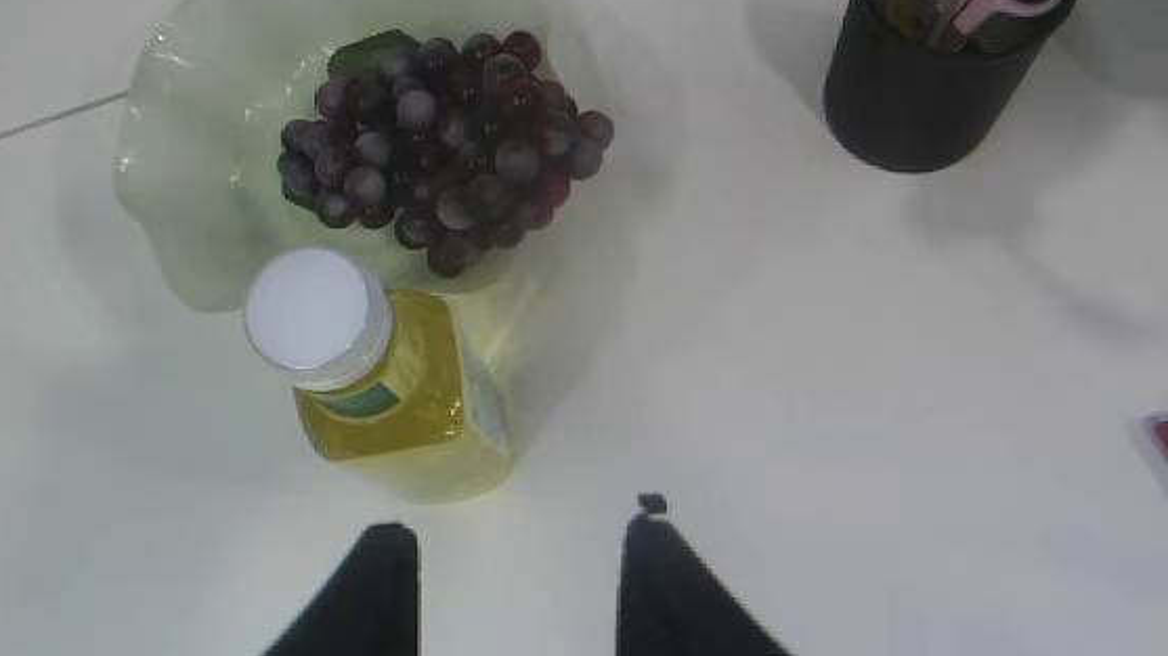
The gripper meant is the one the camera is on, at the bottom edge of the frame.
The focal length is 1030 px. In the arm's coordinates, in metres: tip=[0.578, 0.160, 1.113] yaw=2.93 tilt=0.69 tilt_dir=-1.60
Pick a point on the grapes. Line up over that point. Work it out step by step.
Grapes: pixel (433, 158)
Spot straight below the gripper: (625, 646)
Offset right in the picture ≈ -0.078 m
Offset up in the picture ≈ 0.208 m
Picture right, in the arm's axes = (cos(yaw), sin(yaw)) = (cos(2.93), sin(2.93)) = (-0.978, 0.210)
Picture up, in the arm's axes = (-sin(yaw), cos(yaw)) = (-0.210, -0.978)
Move = offset right × picture right + offset up × picture up = -0.078 × (-0.978, 0.210) + 0.208 × (-0.210, -0.978) = (0.033, -0.220) m
Goal = tip + move = (0.578, 0.160) + (0.033, -0.220) = (0.611, -0.060) m
Distance to move = √(0.033² + (-0.220)²) = 0.222 m
Already lined up (within 0.02 m)? 0.222 ≥ 0.02, so no
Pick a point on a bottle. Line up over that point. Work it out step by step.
Bottle: pixel (374, 369)
Spot straight below the gripper: (625, 646)
Offset right in the picture ≈ -0.068 m
Offset up in the picture ≈ 0.078 m
Picture right, in the arm's axes = (cos(yaw), sin(yaw)) = (cos(2.93), sin(2.93)) = (-0.978, 0.210)
Picture up, in the arm's axes = (-sin(yaw), cos(yaw)) = (-0.210, -0.978)
Move = offset right × picture right + offset up × picture up = -0.068 × (-0.978, 0.210) + 0.078 × (-0.210, -0.978) = (0.050, -0.091) m
Goal = tip + move = (0.578, 0.160) + (0.050, -0.091) = (0.628, 0.069) m
Distance to move = √(0.050² + (-0.091)²) = 0.104 m
Already lined up (within 0.02 m)? 0.104 ≥ 0.02, so no
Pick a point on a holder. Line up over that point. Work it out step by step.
Holder: pixel (938, 45)
Spot straight below the gripper: (625, 646)
Offset right in the picture ≈ 0.139 m
Offset up in the picture ≈ 0.244 m
Picture right, in the arm's axes = (cos(yaw), sin(yaw)) = (cos(2.93), sin(2.93)) = (-0.978, 0.210)
Picture up, in the arm's axes = (-sin(yaw), cos(yaw)) = (-0.210, -0.978)
Move = offset right × picture right + offset up × picture up = 0.139 × (-0.978, 0.210) + 0.244 × (-0.210, -0.978) = (-0.187, -0.209) m
Goal = tip + move = (0.578, 0.160) + (-0.187, -0.209) = (0.391, -0.049) m
Distance to move = √((-0.187)² + (-0.209)²) = 0.280 m
Already lined up (within 0.02 m)? 0.280 ≥ 0.02, so no
